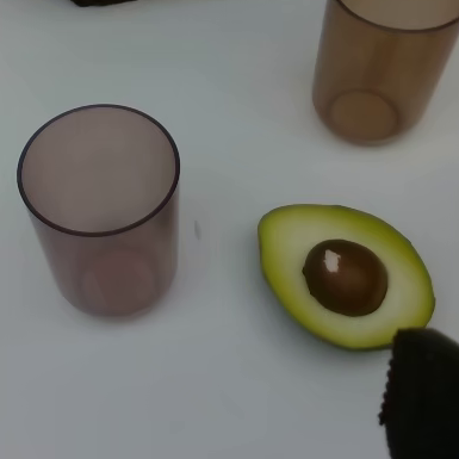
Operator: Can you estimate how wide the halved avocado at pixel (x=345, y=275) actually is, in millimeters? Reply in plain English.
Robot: The true width of the halved avocado at pixel (x=345, y=275) is 76 mm.
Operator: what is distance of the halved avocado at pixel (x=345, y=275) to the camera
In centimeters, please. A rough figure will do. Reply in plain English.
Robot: The z-distance from the camera to the halved avocado at pixel (x=345, y=275) is 34 cm.
